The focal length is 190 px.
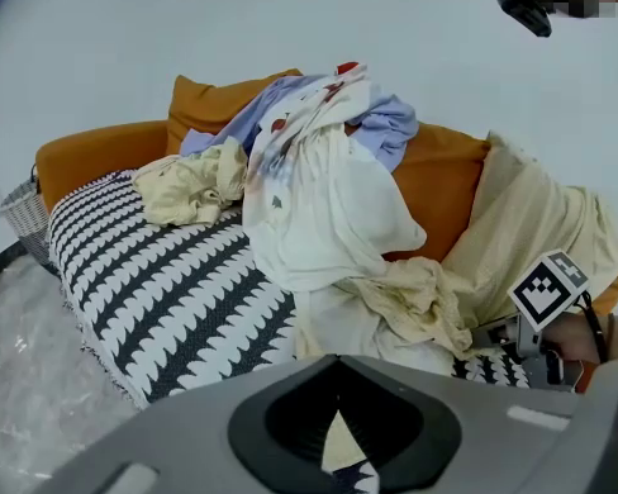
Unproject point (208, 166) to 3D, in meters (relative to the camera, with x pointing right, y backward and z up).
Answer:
(-0.189, -0.335, 0.151)

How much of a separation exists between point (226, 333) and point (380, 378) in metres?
0.184

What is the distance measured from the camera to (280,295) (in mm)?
259

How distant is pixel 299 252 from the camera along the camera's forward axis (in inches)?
11.44

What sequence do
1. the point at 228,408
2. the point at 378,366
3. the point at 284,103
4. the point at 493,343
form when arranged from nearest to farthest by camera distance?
the point at 228,408 < the point at 378,366 < the point at 493,343 < the point at 284,103

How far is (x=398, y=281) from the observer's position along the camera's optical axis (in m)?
0.246

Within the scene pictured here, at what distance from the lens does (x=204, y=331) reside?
193mm

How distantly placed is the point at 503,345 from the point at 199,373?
376 mm

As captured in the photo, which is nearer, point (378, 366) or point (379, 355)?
point (378, 366)

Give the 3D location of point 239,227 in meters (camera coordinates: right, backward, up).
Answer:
(-0.133, -0.366, 0.039)

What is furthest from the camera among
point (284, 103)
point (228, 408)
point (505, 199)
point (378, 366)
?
point (284, 103)

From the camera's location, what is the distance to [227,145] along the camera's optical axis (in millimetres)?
361

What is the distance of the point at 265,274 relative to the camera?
280mm

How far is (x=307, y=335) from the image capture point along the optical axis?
0.209 m

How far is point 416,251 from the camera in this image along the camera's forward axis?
0.312m

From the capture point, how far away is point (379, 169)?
0.293 metres

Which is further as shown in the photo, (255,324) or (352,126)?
(352,126)

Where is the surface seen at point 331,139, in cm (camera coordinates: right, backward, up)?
(3.4, -30.3, 18.2)

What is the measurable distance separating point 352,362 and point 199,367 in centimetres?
16.6

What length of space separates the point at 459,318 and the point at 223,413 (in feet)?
0.900

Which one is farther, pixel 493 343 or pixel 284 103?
pixel 284 103

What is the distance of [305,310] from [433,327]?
0.170 metres

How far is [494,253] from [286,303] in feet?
1.081
